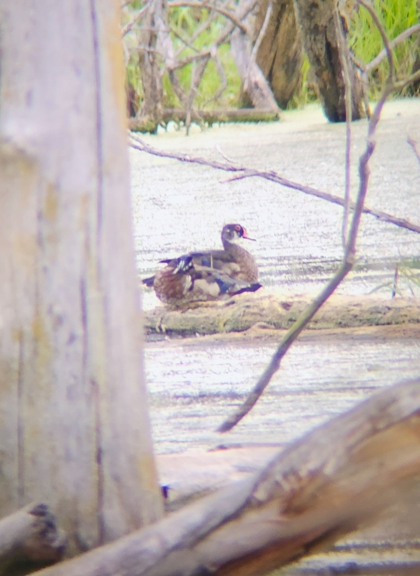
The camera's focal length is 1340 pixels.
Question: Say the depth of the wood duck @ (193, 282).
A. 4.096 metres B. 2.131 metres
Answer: A

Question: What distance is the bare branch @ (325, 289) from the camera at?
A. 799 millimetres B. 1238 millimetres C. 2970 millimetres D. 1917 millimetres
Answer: C

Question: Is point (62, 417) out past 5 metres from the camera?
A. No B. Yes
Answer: A

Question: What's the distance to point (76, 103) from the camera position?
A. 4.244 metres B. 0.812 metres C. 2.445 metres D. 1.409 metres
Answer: C

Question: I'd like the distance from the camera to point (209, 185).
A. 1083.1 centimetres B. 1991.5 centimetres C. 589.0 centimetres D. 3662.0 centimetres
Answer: C

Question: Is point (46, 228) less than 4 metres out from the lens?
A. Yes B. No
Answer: A

